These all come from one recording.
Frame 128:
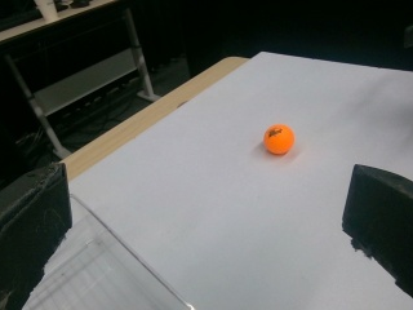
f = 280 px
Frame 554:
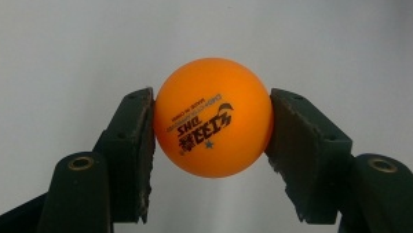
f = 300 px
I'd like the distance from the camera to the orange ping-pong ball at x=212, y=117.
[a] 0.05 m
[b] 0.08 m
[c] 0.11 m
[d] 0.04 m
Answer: b
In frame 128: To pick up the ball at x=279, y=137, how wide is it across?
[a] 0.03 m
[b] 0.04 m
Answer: b
